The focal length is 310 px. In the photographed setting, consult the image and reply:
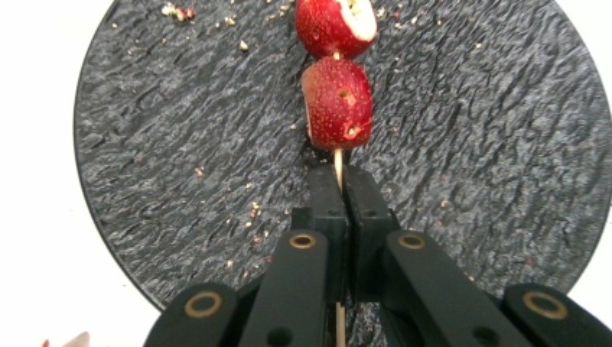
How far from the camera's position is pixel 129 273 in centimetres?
9.7

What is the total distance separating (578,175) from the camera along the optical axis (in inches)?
4.64

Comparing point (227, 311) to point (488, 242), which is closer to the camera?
point (227, 311)

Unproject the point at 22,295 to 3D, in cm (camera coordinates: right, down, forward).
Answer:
(-10.4, 4.5, 11.4)

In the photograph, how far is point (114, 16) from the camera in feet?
0.42

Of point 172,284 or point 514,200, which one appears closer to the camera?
point 172,284

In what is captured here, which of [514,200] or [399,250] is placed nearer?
[399,250]

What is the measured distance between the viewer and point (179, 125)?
123 millimetres

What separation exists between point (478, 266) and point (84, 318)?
143mm

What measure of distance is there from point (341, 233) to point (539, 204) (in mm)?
88

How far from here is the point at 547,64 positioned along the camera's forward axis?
0.442ft

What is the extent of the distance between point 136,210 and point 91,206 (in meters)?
0.01

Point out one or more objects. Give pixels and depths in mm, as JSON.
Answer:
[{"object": "thin wooden skewer", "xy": [337, 161], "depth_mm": 97}, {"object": "round black textured plate", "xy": [173, 145], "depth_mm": 119}]

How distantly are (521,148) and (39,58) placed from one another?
21.7 centimetres

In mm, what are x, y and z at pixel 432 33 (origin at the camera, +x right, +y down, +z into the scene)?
(60, -66, 147)

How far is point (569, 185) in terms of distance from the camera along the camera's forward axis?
117 millimetres

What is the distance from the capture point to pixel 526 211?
116 mm

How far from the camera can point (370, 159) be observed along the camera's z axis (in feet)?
0.42
